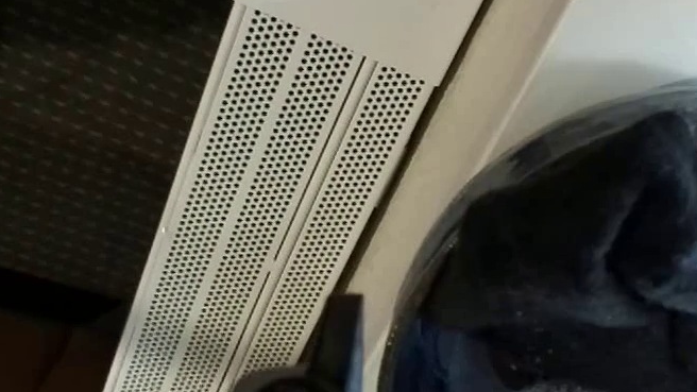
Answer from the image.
The black sock @ (567, 256) is at a depth of 18.3 centimeters.
The z-distance from the camera to the point at (554, 16) is 24.0 centimeters.
A straight line from the black sock @ (567, 256) to the point at (53, 130) would be 108.4 centimeters long.
For the point at (145, 187) versus the point at (302, 136), closer to the camera is the point at (302, 136).
The camera's distance to the point at (53, 130) comes out to 115.8 centimeters.
A string stretched from the point at (145, 187) to the point at (554, 16) would measure 102.0 centimeters.
The distance of the point at (302, 136) from the point at (596, 132) is about 26.7 centimeters.
